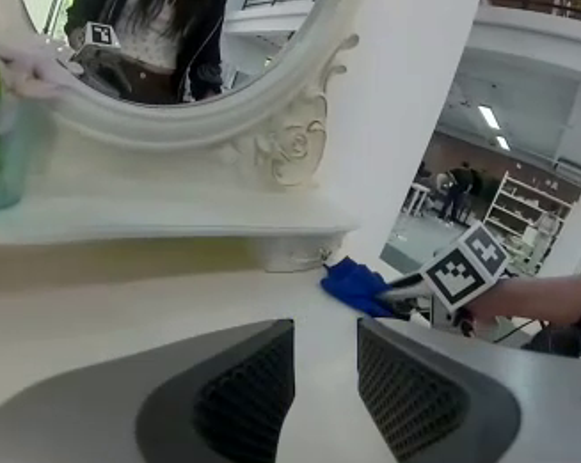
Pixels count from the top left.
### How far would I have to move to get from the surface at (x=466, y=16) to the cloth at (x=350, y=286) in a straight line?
94 cm

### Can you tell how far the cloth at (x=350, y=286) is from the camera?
43 cm

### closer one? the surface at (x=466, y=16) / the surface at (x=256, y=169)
The surface at (x=256, y=169)

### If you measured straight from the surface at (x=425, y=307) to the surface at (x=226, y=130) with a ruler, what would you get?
37 cm

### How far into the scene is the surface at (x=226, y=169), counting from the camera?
41 cm

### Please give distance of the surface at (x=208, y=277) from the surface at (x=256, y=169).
19 cm

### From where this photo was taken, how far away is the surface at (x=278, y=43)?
37 cm

